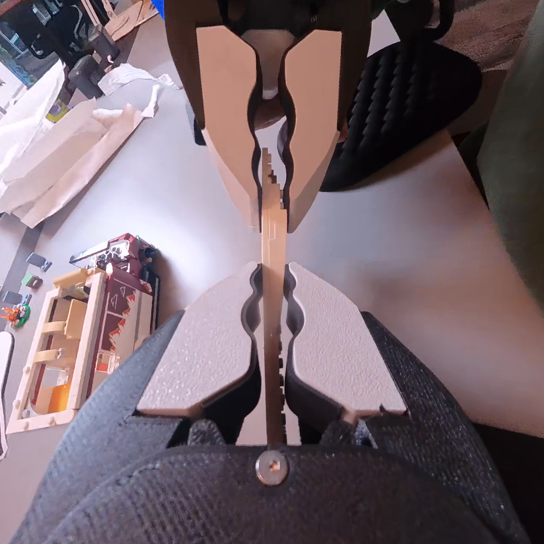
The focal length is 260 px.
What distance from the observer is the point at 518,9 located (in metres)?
1.26

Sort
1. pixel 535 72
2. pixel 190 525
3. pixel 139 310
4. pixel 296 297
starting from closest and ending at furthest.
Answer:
pixel 190 525, pixel 296 297, pixel 535 72, pixel 139 310

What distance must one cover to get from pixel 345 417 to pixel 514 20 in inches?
77.12

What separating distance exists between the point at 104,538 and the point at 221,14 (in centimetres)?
18.2

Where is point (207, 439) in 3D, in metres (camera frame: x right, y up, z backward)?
(-0.014, -0.036, -0.055)

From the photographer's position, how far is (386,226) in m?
0.22

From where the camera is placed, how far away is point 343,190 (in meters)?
0.25

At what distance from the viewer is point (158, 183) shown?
370 mm

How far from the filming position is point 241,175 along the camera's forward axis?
0.440ft

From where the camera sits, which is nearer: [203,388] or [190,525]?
[190,525]

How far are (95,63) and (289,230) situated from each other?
849mm

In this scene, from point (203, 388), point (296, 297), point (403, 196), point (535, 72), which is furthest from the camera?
point (403, 196)

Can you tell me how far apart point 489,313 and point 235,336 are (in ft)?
0.57

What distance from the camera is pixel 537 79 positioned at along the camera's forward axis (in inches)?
5.79

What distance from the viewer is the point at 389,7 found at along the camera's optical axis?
29.62 inches

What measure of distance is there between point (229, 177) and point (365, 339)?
0.333ft

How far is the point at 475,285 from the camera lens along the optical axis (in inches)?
7.00

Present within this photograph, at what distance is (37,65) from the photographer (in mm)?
2988

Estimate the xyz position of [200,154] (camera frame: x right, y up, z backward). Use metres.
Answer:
(-0.095, 0.158, -0.365)

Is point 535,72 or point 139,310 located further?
point 139,310

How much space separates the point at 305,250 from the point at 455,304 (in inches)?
4.72

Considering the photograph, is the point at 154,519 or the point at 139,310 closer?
the point at 154,519

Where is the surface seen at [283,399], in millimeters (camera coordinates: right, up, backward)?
(5, -55, -110)
